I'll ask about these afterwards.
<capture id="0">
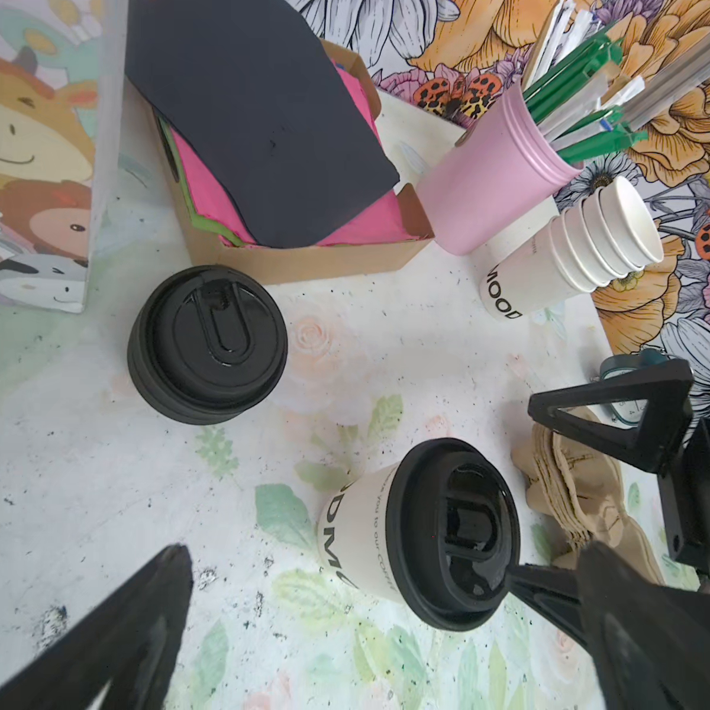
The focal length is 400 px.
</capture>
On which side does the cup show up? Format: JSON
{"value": "right"}
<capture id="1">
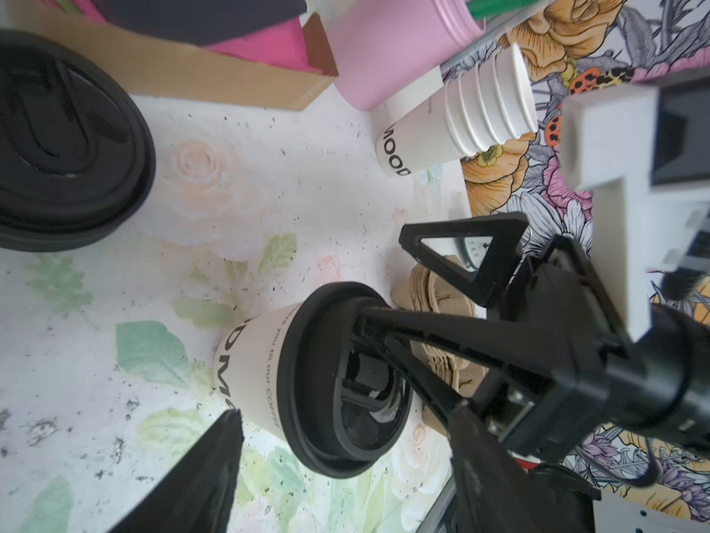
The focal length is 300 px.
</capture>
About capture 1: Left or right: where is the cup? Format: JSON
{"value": "right"}
